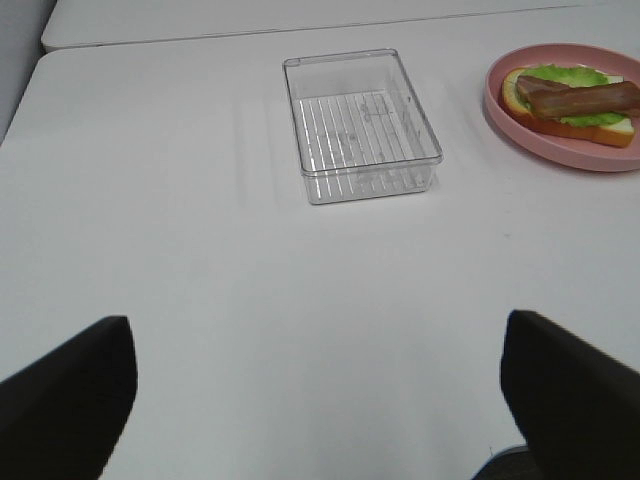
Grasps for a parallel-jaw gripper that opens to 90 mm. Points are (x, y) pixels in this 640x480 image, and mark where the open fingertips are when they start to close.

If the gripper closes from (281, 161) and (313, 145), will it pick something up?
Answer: Yes

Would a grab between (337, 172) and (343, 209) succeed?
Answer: Yes

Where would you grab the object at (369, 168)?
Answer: [[389, 115], [418, 89]]

